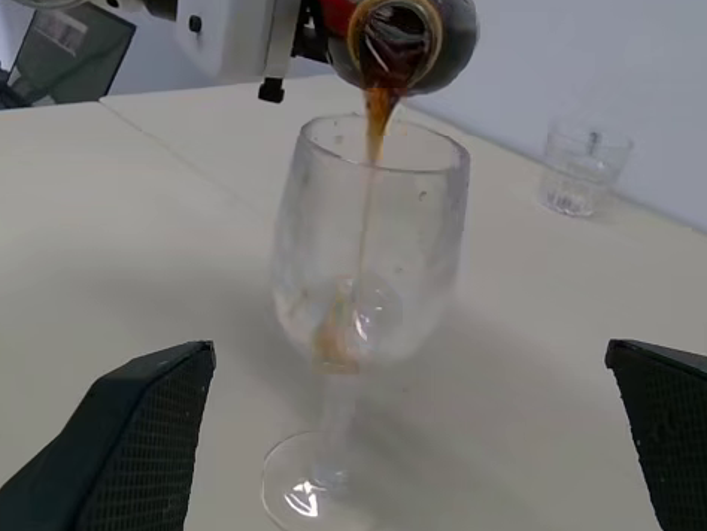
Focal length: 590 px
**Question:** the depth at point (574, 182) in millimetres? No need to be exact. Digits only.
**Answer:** 603

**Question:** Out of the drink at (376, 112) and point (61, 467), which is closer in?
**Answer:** point (61, 467)

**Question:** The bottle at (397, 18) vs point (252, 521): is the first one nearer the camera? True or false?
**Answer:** True.

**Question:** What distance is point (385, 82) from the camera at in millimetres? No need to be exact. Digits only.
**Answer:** 205

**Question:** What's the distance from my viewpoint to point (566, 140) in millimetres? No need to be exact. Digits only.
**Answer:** 620

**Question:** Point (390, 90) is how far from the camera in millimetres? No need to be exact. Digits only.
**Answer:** 207

